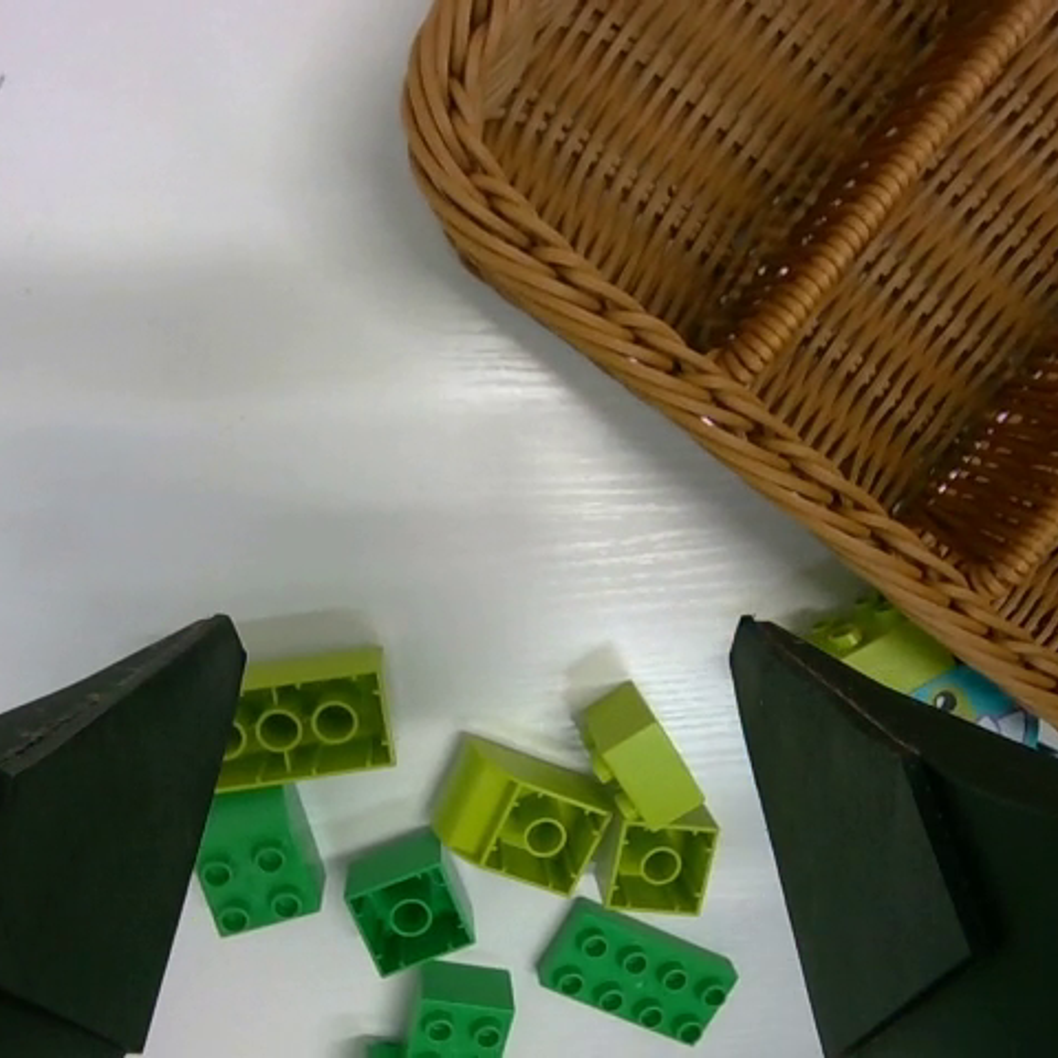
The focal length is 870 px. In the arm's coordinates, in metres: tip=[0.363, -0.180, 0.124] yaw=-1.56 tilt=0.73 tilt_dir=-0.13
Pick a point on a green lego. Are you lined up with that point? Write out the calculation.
Green lego: at (609, 959)
Where the gripper would land, going straight down: (449, 535)
Offset right in the picture: about 0.052 m
Offset up in the picture: about -0.148 m
Picture right, in the arm's axes = (cos(yaw), sin(yaw)) = (cos(-1.56), sin(-1.56)) = (0.011, -1.000)
Picture up, in the arm's axes = (-sin(yaw), cos(yaw)) = (1.000, 0.011)
Move = offset right * picture right + offset up * picture up = 0.052 * (0.011, -1.000) + (-0.148) * (1.000, 0.011) = (-0.147, -0.054) m
New position = tip + move = (0.363, -0.180) + (-0.147, -0.054) = (0.216, -0.234) m
Distance to move = sqrt((-0.147)^2 + (-0.054)^2) = 0.157 m
Lined up (within 0.02 m)? 0.157 >= 0.02, so no
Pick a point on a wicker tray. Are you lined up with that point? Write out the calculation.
Wicker tray: at (1010, 153)
Where the gripper would land, going straight down: (449, 535)
Offset right in the picture: about 0.165 m
Offset up in the picture: about 0.112 m
Picture right, in the arm's axes = (cos(yaw), sin(yaw)) = (cos(-1.56), sin(-1.56)) = (0.011, -1.000)
Picture up, in the arm's axes = (-sin(yaw), cos(yaw)) = (1.000, 0.011)
Move = offset right * picture right + offset up * picture up = 0.165 * (0.011, -1.000) + 0.112 * (1.000, 0.011) = (0.114, -0.164) m
New position = tip + move = (0.363, -0.180) + (0.114, -0.164) = (0.477, -0.344) m
Distance to move = sqrt(0.114^2 + (-0.164)^2) = 0.200 m
Lined up (within 0.02 m)? 0.200 >= 0.02, so no
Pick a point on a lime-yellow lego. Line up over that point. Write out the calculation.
Lime-yellow lego: at (638, 761)
Where the gripper would land, going straight down: (449, 535)
Offset right in the picture: about 0.053 m
Offset up in the picture: about -0.065 m
Picture right, in the arm's axes = (cos(yaw), sin(yaw)) = (cos(-1.56), sin(-1.56)) = (0.011, -1.000)
Picture up, in the arm's axes = (-sin(yaw), cos(yaw)) = (1.000, 0.011)
Move = offset right * picture right + offset up * picture up = 0.053 * (0.011, -1.000) + (-0.065) * (1.000, 0.011) = (-0.064, -0.054) m
New position = tip + move = (0.363, -0.180) + (-0.064, -0.054) = (0.299, -0.234) m
Distance to move = sqrt((-0.064)^2 + (-0.054)^2) = 0.084 m
Lined up to begin with (within 0.02 m)? 0.084 >= 0.02, so no
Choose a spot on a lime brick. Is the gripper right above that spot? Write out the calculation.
Lime brick: at (309, 717)
Where the gripper would land, going straight down: (449, 535)
Offset right in the picture: about -0.043 m
Offset up in the picture: about -0.052 m
Picture right, in the arm's axes = (cos(yaw), sin(yaw)) = (cos(-1.56), sin(-1.56)) = (0.011, -1.000)
Picture up, in the arm's axes = (-sin(yaw), cos(yaw)) = (1.000, 0.011)
Move = offset right * picture right + offset up * picture up = -0.043 * (0.011, -1.000) + (-0.052) * (1.000, 0.011) = (-0.052, 0.042) m
New position = tip + move = (0.363, -0.180) + (-0.052, 0.042) = (0.311, -0.138) m
Distance to move = sqrt((-0.052)^2 + 0.042^2) = 0.067 m
Lined up (within 0.02 m)? 0.067 >= 0.02, so no
